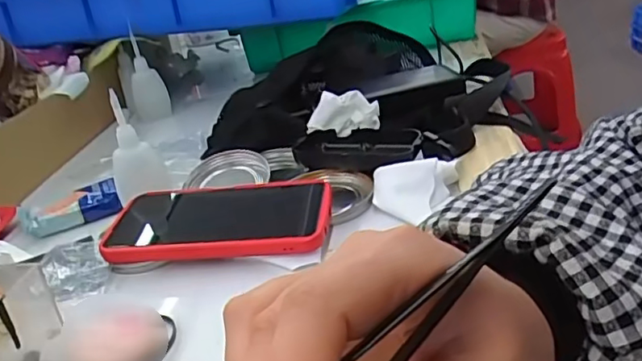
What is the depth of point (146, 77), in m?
0.72
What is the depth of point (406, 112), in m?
0.54
